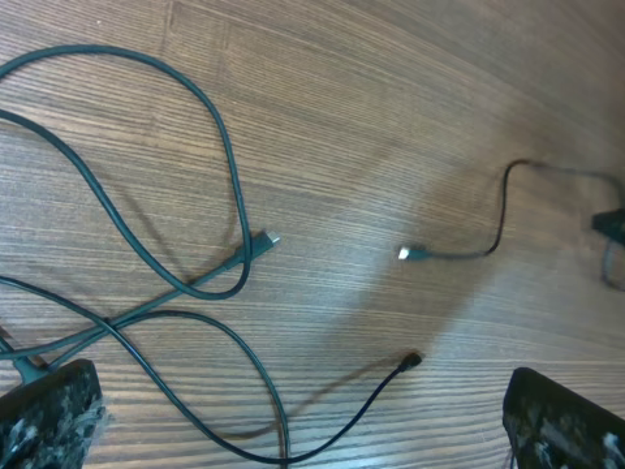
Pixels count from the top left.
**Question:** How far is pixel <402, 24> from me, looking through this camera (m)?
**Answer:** 0.354

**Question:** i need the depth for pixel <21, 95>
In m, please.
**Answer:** 0.220

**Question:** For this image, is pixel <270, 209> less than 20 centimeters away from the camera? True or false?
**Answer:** False

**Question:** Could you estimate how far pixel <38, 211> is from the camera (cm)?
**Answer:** 22.3

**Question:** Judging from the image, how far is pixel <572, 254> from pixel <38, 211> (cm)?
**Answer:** 50.1

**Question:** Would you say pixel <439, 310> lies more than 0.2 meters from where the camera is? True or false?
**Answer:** True

